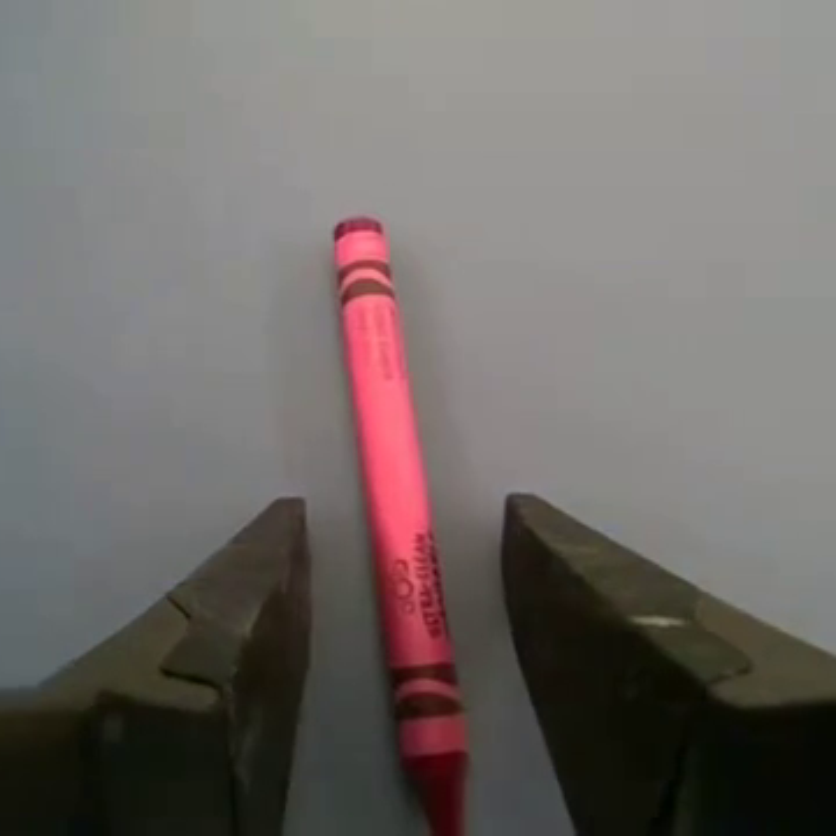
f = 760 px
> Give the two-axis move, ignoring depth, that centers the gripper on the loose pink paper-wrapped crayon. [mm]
left 2 millimetres and up 10 millimetres
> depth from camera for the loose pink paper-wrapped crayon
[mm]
101 millimetres
